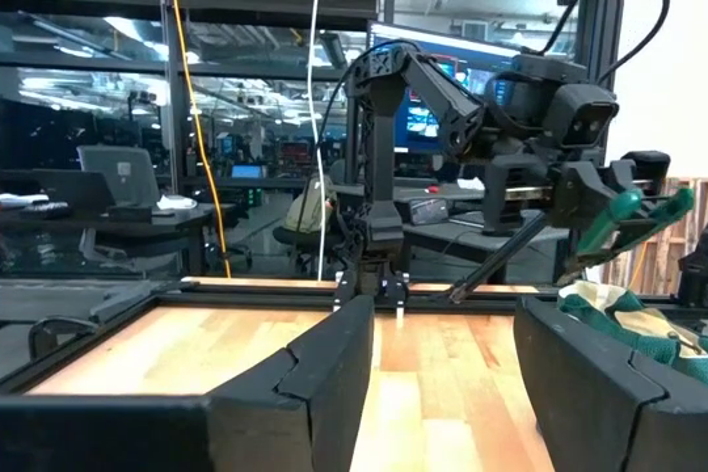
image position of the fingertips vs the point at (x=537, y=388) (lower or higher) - higher
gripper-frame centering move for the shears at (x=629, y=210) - right by 16.2 cm; down by 3.4 cm
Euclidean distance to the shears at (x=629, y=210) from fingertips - 27.2 cm
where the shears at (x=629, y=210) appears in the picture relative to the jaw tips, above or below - above
